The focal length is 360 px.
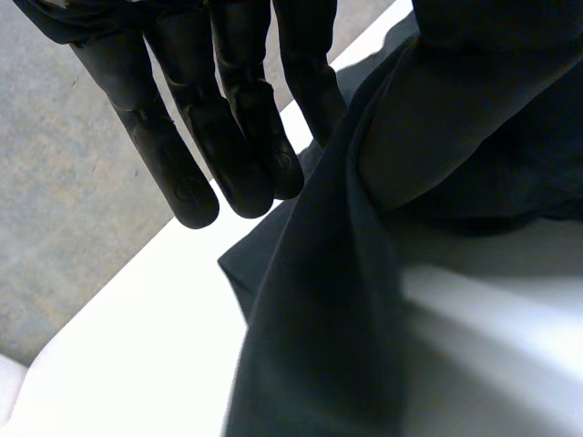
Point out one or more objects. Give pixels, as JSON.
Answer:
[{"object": "cloth", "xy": [319, 318]}]

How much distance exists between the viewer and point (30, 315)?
59.6 cm

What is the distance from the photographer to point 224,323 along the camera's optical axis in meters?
0.342

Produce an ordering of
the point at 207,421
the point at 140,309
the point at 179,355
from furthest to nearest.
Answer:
the point at 140,309 → the point at 179,355 → the point at 207,421

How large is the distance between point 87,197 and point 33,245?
113 mm

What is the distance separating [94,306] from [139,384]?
0.951 ft

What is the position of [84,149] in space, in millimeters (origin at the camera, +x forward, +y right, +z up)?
(579, -339, 117)

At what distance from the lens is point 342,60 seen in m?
0.708

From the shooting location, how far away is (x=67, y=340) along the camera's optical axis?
1.837 ft

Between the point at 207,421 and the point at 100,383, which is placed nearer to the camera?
the point at 207,421

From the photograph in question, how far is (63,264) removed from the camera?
0.603m

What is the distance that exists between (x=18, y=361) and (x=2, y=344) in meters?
0.041

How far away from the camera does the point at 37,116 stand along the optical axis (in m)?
0.539

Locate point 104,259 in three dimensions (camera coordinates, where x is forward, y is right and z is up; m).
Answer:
(0.633, -0.335, -0.068)

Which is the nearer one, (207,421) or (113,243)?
(207,421)

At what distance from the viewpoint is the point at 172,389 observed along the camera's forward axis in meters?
0.322

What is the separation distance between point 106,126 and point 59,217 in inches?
6.64

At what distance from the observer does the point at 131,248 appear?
0.650 metres
